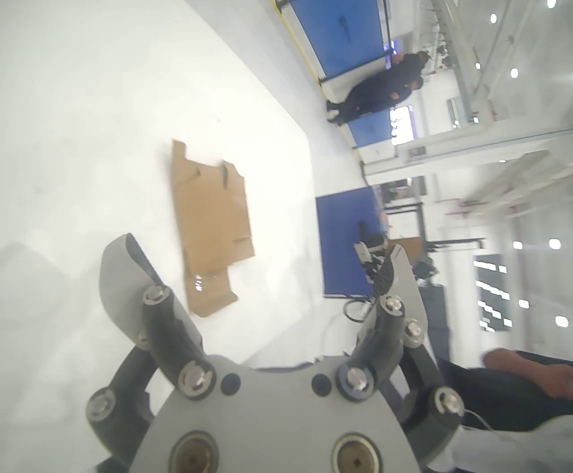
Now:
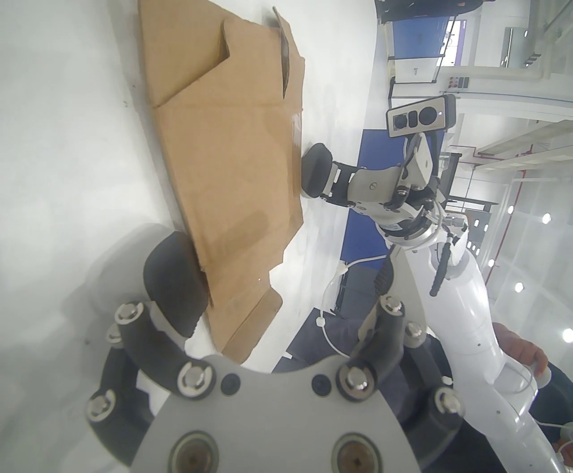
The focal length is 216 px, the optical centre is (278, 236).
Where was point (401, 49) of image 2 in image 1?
[361, 139]
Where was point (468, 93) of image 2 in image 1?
[428, 158]
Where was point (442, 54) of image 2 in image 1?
[394, 135]
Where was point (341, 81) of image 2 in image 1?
[284, 172]
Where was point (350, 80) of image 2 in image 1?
[291, 170]
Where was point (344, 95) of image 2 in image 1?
[289, 178]
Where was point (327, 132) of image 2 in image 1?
[280, 196]
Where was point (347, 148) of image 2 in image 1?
[302, 206]
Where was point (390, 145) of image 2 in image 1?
[341, 203]
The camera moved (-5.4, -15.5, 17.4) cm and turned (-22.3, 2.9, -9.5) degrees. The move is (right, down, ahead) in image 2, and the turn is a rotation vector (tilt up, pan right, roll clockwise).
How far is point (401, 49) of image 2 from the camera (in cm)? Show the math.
Same point in image 1: (361, 139)
Lens distortion: too large to triangulate
Depth by eye ≈ 395.1 cm
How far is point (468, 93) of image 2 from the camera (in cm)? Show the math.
Same point in image 1: (428, 158)
Lens distortion: too large to triangulate
Depth by eye ≈ 453.6 cm
